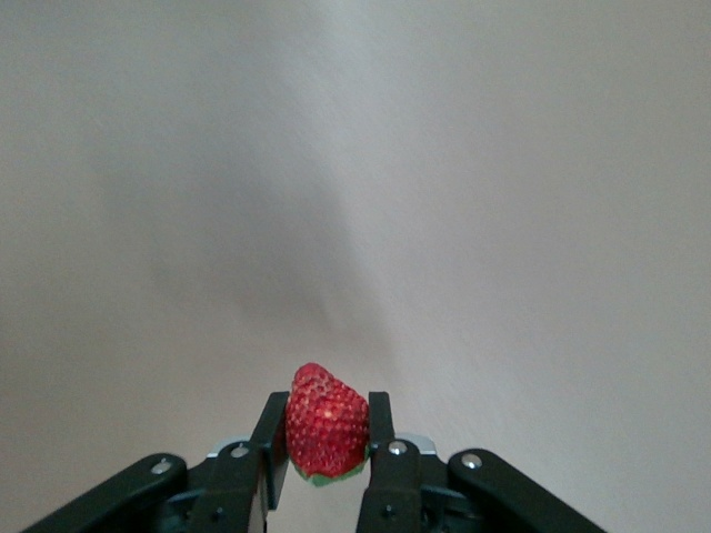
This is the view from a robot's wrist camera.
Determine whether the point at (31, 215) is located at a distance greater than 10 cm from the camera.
Yes
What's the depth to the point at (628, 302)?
Roughly 23.7 cm
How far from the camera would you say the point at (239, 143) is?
Roughly 25.2 cm
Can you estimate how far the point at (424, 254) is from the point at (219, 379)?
Roughly 13.2 cm
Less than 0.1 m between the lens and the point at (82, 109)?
No
